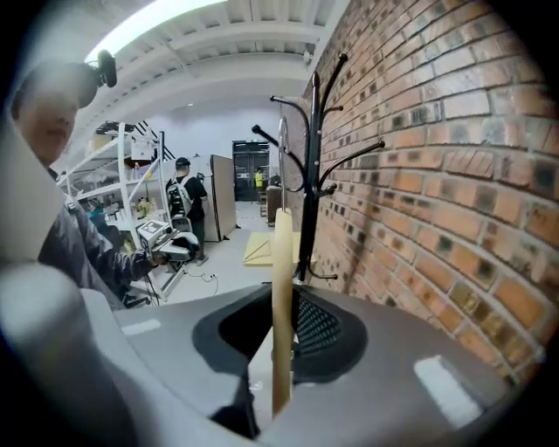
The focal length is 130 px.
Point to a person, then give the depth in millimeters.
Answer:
(185,206), 1501 millimeters

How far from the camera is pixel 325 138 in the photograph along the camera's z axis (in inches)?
32.79

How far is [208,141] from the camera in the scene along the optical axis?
3935 millimetres

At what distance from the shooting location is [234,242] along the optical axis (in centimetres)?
275.8

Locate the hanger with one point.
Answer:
[281, 289]

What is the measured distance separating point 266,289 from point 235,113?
5.483m

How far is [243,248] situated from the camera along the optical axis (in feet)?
8.382

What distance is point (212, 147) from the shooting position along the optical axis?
4026mm

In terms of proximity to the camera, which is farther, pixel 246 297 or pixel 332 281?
pixel 332 281

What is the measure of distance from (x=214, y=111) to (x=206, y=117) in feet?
1.163

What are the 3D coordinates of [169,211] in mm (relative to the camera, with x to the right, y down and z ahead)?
(-1573, -119, 1527)

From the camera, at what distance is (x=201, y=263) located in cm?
198.6

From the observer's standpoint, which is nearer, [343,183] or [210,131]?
[343,183]

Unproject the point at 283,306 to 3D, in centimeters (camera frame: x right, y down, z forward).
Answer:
(0.1, 6.7, 9.1)

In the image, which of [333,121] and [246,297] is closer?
[246,297]

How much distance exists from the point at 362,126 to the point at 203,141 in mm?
5270

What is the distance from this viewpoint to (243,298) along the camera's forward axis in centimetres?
7.8

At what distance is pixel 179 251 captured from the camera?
275 millimetres

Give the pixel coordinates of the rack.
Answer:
(310, 175)

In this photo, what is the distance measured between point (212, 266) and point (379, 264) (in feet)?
7.433
